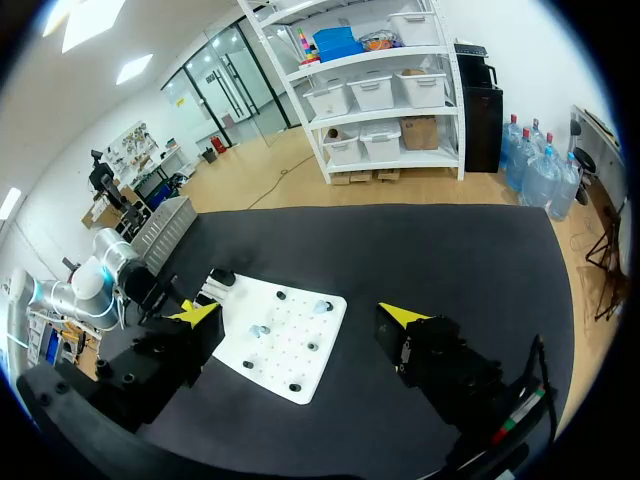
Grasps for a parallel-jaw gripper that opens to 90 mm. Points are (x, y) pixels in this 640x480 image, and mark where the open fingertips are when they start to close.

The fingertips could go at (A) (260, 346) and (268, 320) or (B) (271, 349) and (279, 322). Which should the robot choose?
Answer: A

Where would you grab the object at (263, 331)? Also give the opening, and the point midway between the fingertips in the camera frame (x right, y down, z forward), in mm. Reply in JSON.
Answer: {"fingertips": [[245, 331], [277, 330]], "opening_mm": 58, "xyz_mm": [-69, 146, 287]}

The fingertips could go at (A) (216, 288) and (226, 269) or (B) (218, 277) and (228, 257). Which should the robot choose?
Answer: A

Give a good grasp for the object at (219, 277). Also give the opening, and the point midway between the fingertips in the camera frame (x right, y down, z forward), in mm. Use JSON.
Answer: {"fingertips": [[217, 296], [232, 264]], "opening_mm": 73, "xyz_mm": [-159, 91, 383]}

